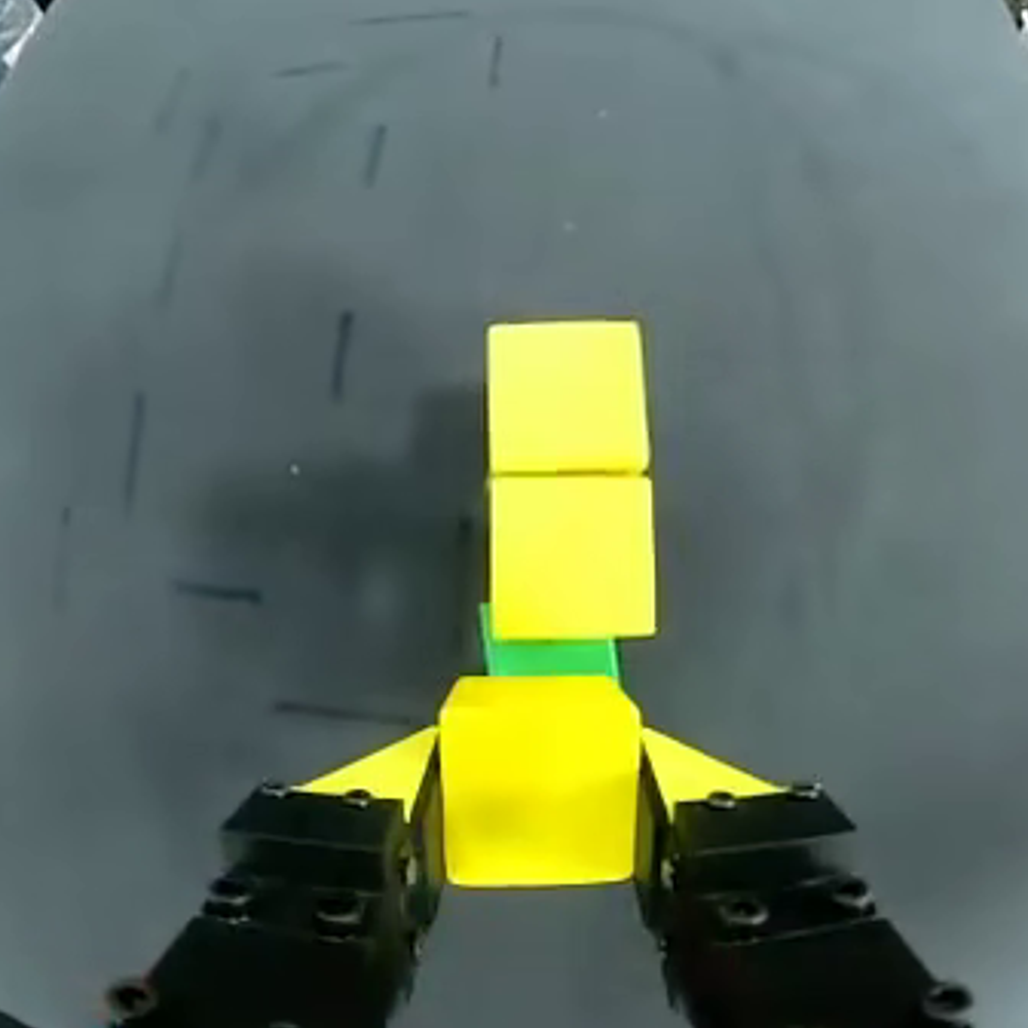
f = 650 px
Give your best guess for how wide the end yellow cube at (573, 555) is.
Approx. 3.0cm.

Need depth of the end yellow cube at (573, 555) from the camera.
Approx. 11.8cm.

